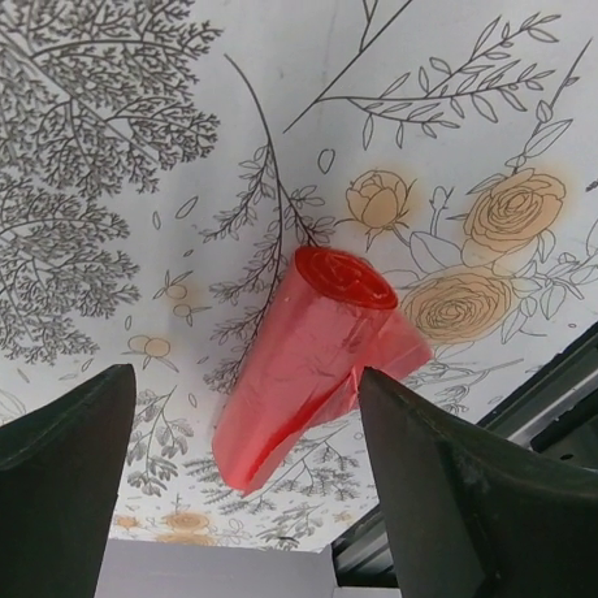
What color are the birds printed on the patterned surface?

The printed pattern shows flowers, leaves and branches rather than birds.

Tell me how far into the scene the red bags at (302, 364) sits, measured from the camera. Use millimeters. Number only.

155

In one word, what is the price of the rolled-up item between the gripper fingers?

Unknown

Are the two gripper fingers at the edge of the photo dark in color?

Yes, both gripper fingers are dark.

do i go right to grab the red bags at (302, 364)?

Yes

